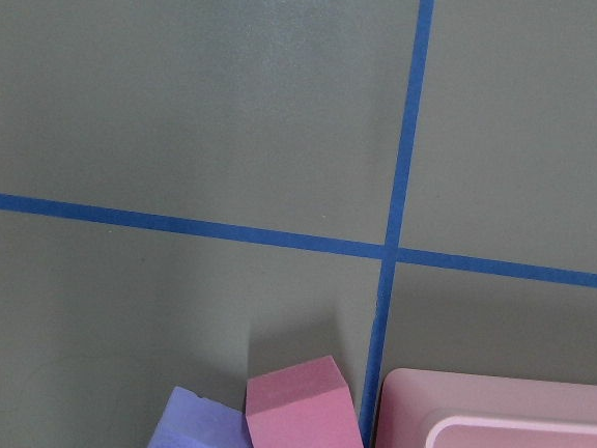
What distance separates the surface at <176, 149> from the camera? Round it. 31 cm
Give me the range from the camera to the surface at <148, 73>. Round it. 31 cm
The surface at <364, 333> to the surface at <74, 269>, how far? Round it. 20 cm
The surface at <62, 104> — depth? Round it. 30 cm
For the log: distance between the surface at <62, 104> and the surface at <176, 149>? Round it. 8 cm
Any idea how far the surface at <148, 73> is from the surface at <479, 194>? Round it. 24 cm
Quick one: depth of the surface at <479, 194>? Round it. 33 cm
